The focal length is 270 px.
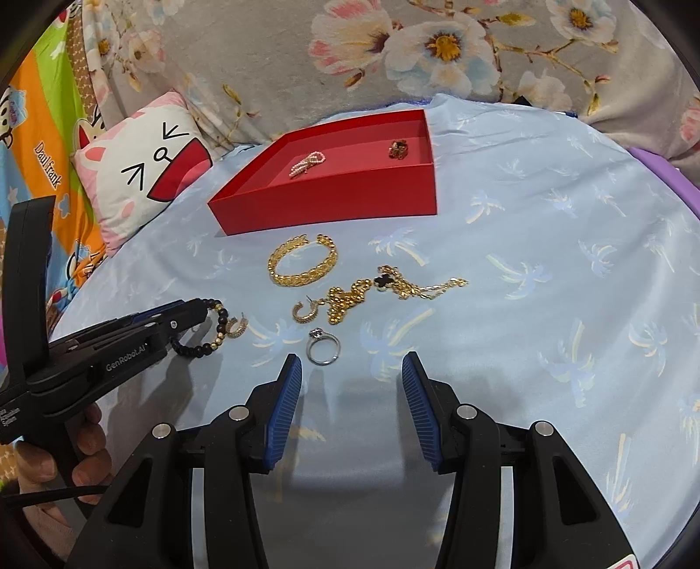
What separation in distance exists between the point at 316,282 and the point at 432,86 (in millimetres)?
491

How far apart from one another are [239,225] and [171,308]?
0.151m

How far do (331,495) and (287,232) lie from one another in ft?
0.754

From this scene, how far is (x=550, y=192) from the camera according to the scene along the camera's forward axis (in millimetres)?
211

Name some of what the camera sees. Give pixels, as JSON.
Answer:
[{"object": "silver ring", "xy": [317, 335]}]

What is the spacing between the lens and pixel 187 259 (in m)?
0.288

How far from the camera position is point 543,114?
30.0cm

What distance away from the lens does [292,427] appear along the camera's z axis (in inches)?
5.03

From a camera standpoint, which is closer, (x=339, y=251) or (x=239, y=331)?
(x=239, y=331)

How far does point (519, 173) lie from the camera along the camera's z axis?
9.83 inches

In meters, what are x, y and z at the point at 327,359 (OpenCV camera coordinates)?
(-0.014, 0.037, 0.153)

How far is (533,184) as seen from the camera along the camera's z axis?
8.98 inches

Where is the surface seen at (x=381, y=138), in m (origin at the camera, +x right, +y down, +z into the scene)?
(0.048, -0.251, 0.384)

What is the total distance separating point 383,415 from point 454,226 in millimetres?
160

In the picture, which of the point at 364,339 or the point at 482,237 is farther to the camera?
the point at 482,237

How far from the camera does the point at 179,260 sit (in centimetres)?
29.2

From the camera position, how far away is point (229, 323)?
0.191 metres

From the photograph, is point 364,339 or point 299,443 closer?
point 299,443
